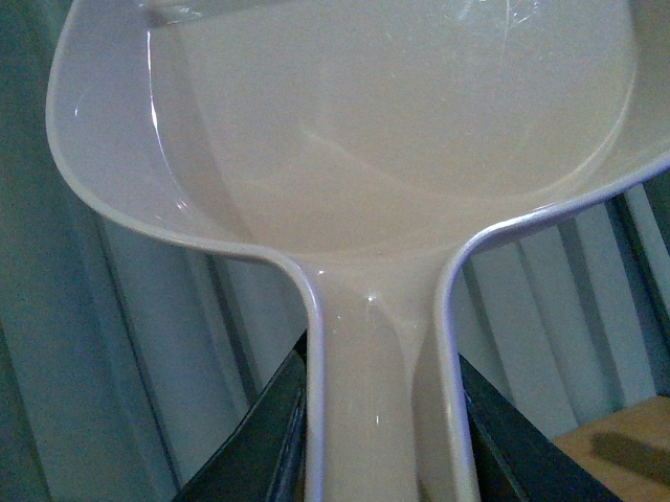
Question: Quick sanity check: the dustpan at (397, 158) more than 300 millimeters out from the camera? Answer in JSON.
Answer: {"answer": false}

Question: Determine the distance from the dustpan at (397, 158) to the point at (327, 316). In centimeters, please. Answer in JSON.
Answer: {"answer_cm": 10}

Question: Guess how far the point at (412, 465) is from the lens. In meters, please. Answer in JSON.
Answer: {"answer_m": 0.08}

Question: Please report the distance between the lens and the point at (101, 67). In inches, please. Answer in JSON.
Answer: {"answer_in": 7}

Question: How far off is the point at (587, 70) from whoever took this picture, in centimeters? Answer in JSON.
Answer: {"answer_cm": 16}

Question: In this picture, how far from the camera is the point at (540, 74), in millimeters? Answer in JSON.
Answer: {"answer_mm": 168}

